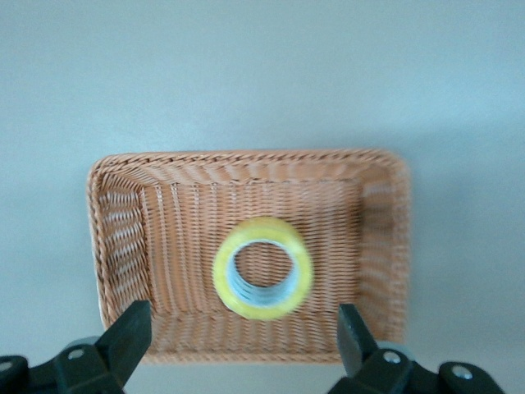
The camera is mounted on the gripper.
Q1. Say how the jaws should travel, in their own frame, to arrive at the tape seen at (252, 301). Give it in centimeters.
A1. 0.5 cm to the left, 7.4 cm down, 20.2 cm forward

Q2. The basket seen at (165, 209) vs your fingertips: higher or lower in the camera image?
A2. higher

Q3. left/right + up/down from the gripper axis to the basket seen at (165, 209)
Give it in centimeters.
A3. 11.6 cm to the left, 3.0 cm up

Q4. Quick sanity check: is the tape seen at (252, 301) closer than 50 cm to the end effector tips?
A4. yes

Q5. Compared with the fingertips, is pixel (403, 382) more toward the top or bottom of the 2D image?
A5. bottom

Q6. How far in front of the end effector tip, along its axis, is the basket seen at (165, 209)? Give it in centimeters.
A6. 23.9 cm

